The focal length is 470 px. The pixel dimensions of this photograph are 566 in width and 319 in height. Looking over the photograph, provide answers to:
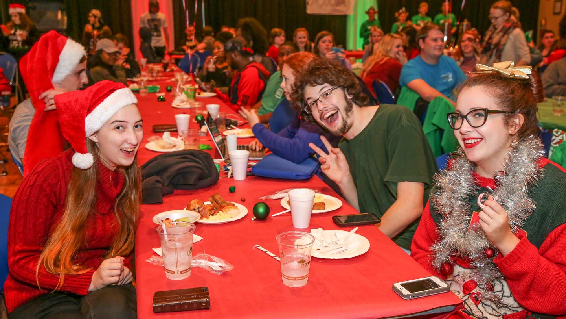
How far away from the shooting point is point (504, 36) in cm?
586

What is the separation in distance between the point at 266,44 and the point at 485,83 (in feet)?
13.4

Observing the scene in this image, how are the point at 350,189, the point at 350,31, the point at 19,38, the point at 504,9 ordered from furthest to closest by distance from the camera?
the point at 350,31 > the point at 19,38 > the point at 504,9 > the point at 350,189

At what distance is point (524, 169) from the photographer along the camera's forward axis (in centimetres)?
142

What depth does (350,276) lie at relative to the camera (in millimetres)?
1321

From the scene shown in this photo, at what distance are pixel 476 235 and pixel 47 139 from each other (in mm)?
2011

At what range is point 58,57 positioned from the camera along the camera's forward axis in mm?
2596

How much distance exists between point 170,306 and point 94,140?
0.80m

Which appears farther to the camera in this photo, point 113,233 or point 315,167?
point 315,167

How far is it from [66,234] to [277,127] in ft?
7.06

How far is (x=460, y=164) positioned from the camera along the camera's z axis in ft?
5.35

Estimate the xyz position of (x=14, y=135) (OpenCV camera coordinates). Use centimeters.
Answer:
(-150, -13, 261)

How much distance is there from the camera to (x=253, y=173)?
2307mm

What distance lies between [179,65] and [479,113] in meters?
7.20

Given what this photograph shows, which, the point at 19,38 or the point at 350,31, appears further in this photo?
the point at 350,31

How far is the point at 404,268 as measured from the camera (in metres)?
1.36

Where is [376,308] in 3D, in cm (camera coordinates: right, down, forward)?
(23, 37, 116)

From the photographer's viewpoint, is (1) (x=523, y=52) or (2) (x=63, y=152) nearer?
(2) (x=63, y=152)

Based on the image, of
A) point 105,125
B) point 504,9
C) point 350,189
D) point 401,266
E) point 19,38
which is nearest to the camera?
point 401,266

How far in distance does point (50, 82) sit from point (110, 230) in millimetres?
1266

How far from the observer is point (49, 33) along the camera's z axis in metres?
2.58

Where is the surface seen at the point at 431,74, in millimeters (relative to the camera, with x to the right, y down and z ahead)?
(1423, -812, 4492)

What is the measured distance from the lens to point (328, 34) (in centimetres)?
654
